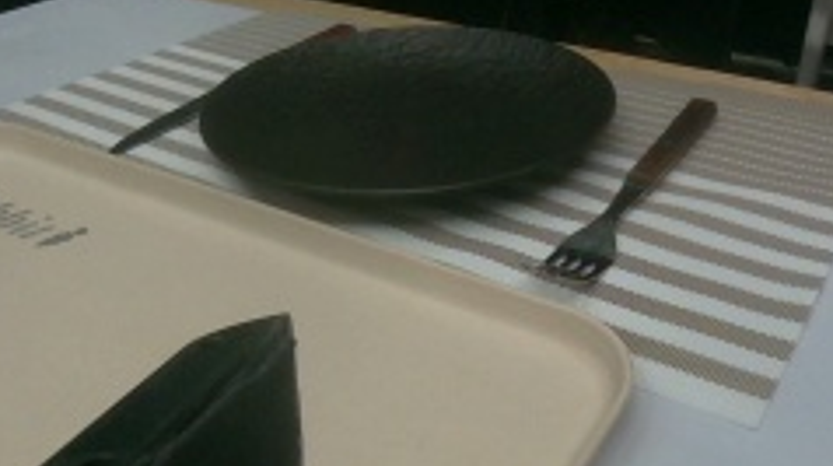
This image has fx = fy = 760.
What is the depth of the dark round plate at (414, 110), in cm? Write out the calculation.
Real span ≈ 20.1 cm
Opposite edges: (204, 112), (610, 112)
Span in the image = 610 − 204 = 406 px
Distance = focal length × real span ÷ span in the image = 760 × 20.1 ÷ 406 = 37.6 cm
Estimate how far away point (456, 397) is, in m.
0.247
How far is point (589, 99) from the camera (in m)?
0.391
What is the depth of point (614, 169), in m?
0.374
